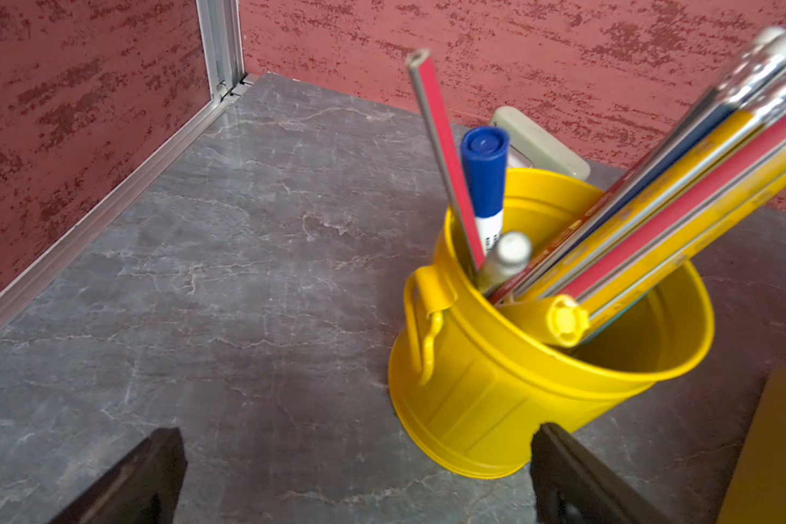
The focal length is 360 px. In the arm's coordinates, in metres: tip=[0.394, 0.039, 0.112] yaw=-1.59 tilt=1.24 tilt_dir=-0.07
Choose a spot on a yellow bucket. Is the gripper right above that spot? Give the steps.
Yellow bucket: at (513, 393)
Going straight down, the gripper lands at: (326, 515)
Gap right in the image ≈ 0.057 m
Gap up in the image ≈ 0.021 m
Image right, in the arm's axes = (cos(yaw), sin(yaw)) = (cos(-1.59), sin(-1.59)) = (-0.019, -1.000)
Image up, in the arm's axes = (-sin(yaw), cos(yaw)) = (1.000, -0.019)
Move = gap right × image right + gap up × image up = 0.057 × (-0.019, -1.000) + 0.021 × (1.000, -0.019) = (0.020, -0.057) m
Target = tip + move = (0.394, 0.039) + (0.020, -0.057) = (0.414, -0.018) m
Distance to move = √(0.020² + (-0.057)²) = 0.060 m
Lined up (within 0.02 m)? 0.060 ≥ 0.02, so no
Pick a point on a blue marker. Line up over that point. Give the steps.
Blue marker: at (486, 181)
Going straight down, the gripper lands at: (326, 515)
Gap right in the image ≈ 0.043 m
Gap up in the image ≈ 0.074 m
Image right, in the arm's axes = (cos(yaw), sin(yaw)) = (cos(-1.59), sin(-1.59)) = (-0.019, -1.000)
Image up, in the arm's axes = (-sin(yaw), cos(yaw)) = (1.000, -0.019)
Move = gap right × image right + gap up × image up = 0.043 × (-0.019, -1.000) + 0.074 × (1.000, -0.019) = (0.073, -0.044) m
Target = tip + move = (0.394, 0.039) + (0.073, -0.044) = (0.467, -0.005) m
Distance to move = √(0.073² + (-0.044)²) = 0.085 m
Already lined up (within 0.02 m)? 0.085 ≥ 0.02, so no
